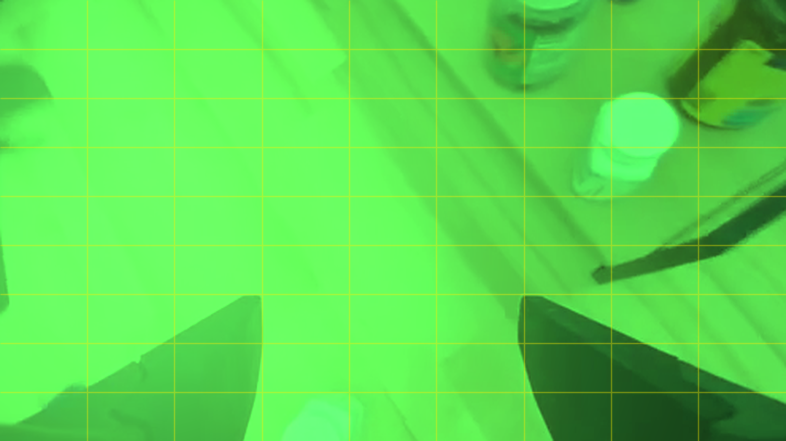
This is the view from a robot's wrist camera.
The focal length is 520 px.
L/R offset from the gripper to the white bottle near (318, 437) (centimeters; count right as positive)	-3.0
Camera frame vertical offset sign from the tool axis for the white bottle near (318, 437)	down
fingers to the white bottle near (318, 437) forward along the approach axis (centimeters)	16.8
